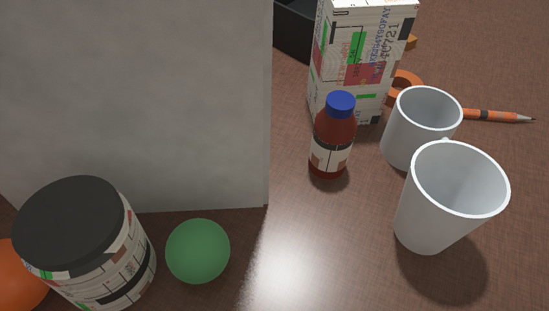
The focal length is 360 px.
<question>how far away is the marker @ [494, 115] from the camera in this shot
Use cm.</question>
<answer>49.6 cm.</answer>
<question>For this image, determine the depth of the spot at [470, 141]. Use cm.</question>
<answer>47.9 cm.</answer>
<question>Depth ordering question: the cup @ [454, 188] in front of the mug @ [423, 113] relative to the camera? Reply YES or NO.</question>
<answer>YES.</answer>
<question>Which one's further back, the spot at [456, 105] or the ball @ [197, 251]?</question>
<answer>The spot at [456, 105].</answer>
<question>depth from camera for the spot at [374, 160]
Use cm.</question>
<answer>45.5 cm.</answer>
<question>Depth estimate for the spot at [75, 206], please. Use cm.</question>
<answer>27.5 cm.</answer>
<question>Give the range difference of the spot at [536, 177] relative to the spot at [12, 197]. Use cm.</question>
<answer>8.3 cm.</answer>
